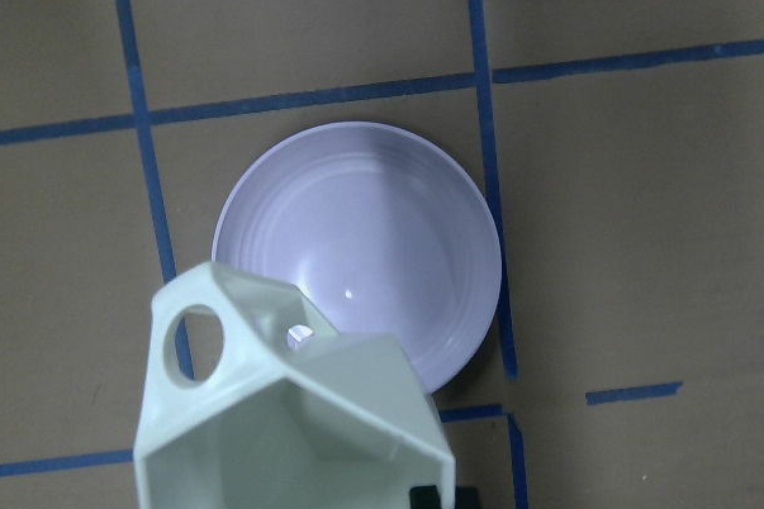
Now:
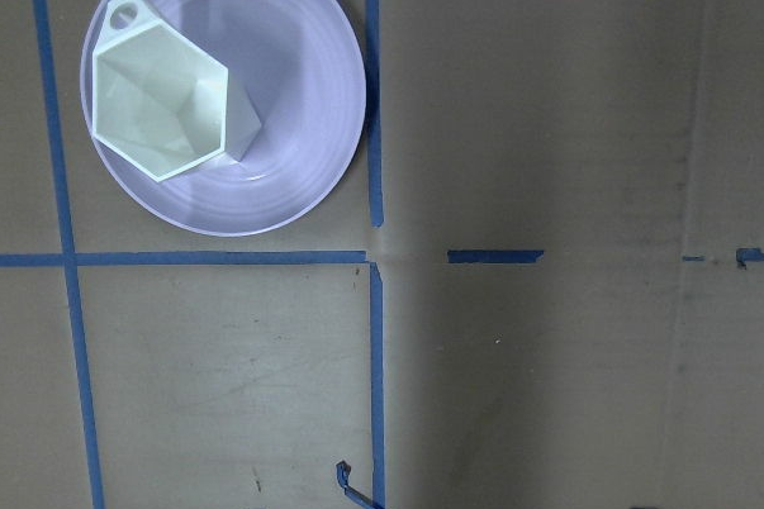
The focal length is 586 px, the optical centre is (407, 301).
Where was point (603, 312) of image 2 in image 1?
[748, 435]
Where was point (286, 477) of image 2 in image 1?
out of view
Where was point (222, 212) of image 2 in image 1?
hidden
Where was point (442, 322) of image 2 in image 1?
[586, 464]
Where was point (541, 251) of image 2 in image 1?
[680, 382]
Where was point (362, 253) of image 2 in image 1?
[499, 407]
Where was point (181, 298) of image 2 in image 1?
hidden
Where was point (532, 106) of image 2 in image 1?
[659, 244]
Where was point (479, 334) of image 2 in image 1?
[625, 472]
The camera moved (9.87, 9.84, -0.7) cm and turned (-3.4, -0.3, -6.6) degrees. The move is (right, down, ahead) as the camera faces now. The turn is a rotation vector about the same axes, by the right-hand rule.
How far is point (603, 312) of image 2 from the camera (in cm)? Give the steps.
Same point in image 1: (748, 435)
Lens distortion: small
Corrected for the turn = (748, 435) rotated by (3.4, 0.3, 6.6) degrees = (732, 437)
Shift in x = 732 - 603 = 129 px
Pixels from centre = 732 - 407 = 325 px
Depth = (focal length * move right - pixels from centre * move ahead) / shift = (586 * 9.87 - 325 * (-0.7)) / 129 = (5783.82 - (-227.5)) / 129 = 6011.32 / 129 = 46.6 cm
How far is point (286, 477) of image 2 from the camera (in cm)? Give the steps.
Same point in image 1: out of view, so can't triangulate
Estimated depth ~ 49.6 cm
